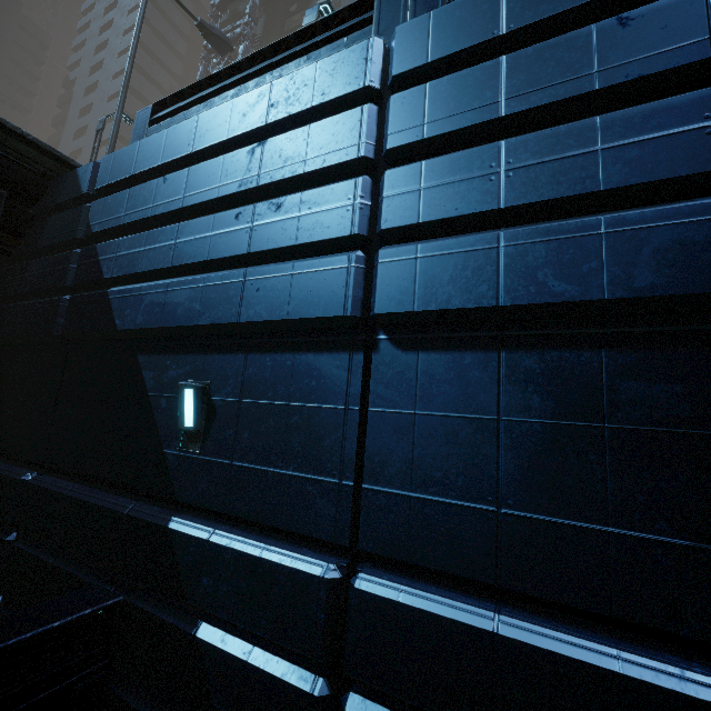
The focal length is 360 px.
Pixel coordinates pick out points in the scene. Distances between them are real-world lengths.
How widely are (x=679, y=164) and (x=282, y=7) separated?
38491mm

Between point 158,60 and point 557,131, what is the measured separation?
5650cm

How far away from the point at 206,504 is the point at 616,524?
163 inches

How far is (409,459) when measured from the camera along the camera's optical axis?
3.35 metres

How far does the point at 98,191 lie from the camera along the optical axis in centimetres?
675

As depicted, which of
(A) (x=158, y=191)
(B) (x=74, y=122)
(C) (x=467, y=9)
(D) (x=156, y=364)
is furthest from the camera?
(B) (x=74, y=122)

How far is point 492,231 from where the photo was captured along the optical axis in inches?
127

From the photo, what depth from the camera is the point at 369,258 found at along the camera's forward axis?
397 cm

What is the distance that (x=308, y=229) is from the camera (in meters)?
4.17

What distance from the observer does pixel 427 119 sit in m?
3.73

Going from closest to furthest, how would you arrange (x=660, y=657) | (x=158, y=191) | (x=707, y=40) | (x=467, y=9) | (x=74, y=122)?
1. (x=660, y=657)
2. (x=707, y=40)
3. (x=467, y=9)
4. (x=158, y=191)
5. (x=74, y=122)

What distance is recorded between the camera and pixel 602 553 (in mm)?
2596

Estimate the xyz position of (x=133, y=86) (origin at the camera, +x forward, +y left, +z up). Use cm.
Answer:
(3875, 2416, 2937)

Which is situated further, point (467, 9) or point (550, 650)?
point (467, 9)

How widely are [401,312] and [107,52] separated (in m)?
60.9

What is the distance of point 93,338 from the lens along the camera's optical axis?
5973 millimetres

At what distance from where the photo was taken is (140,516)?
4523 mm

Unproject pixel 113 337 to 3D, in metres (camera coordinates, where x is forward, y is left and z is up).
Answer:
(5.70, 3.88, 0.29)

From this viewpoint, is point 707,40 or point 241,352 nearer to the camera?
point 707,40

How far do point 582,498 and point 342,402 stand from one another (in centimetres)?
223

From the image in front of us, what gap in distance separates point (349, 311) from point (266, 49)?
211 inches

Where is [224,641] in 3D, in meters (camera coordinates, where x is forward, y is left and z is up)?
(3.66, 1.34, -2.94)

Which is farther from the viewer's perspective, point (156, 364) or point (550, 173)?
point (156, 364)
